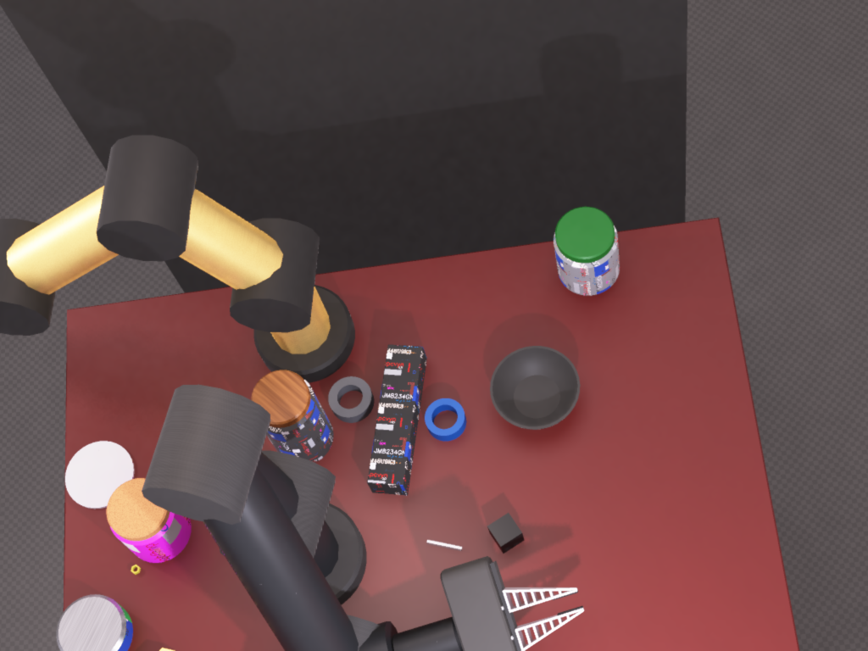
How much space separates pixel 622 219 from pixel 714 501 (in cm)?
90.8

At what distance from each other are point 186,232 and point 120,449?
41.3cm

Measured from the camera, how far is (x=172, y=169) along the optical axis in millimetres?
1696

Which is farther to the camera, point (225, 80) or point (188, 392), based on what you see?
point (225, 80)

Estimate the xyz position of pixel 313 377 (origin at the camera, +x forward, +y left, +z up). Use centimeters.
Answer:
(199.8, 15.1, -6.5)

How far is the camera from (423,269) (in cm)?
205.9

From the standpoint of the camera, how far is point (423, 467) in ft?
6.389

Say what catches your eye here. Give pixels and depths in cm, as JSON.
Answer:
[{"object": "jar", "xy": [294, 415], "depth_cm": 184.4}, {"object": "box", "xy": [397, 420], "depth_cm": 193.7}]

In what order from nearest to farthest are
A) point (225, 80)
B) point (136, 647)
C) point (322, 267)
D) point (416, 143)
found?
point (136, 647) < point (225, 80) < point (416, 143) < point (322, 267)

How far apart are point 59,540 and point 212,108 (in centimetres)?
98.0

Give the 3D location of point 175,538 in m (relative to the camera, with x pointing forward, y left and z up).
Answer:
(1.906, 0.307, -0.253)

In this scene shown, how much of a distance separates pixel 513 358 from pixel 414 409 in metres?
0.137

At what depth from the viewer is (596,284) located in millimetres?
1979

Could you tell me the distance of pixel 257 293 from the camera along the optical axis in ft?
5.961

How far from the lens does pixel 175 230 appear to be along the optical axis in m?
1.678

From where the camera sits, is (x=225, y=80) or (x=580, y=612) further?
(x=225, y=80)

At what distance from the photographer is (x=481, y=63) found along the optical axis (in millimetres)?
2253

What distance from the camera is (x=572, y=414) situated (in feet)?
6.396
